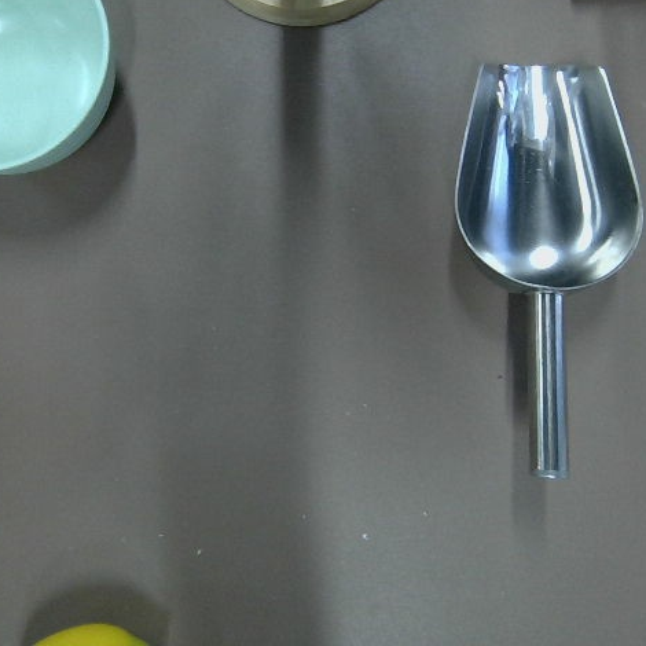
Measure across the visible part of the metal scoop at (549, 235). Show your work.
Physical span ≈ 23.1 cm
Endpoints: (549, 66), (549, 477)
Span in the image = 477 − 66 = 411 px
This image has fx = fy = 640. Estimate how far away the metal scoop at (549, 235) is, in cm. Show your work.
Distance from the camera = focal length × physical span / span in the image = 640 × 23.1 / 411 = 36.0 cm
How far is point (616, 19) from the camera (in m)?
0.38
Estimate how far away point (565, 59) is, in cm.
38.1
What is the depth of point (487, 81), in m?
0.36
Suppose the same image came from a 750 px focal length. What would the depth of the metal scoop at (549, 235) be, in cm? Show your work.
Distance from the camera = focal length × physical span / span in the image = 750 × 23.1 / 411 = 42.2 cm
